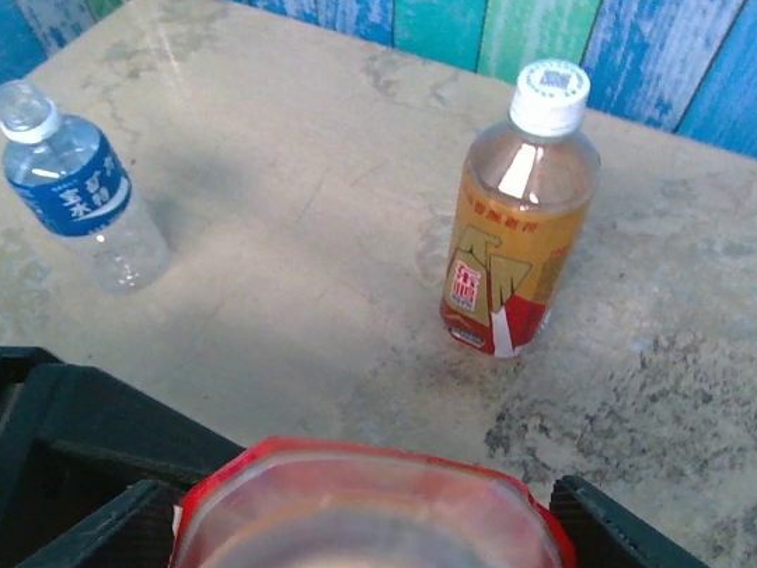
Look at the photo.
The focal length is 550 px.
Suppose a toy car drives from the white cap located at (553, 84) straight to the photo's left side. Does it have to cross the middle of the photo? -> Yes
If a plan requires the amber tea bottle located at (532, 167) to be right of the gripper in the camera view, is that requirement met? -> Yes
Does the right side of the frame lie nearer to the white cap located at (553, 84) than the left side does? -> Yes
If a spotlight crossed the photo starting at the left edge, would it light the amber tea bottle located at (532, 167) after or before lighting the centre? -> After
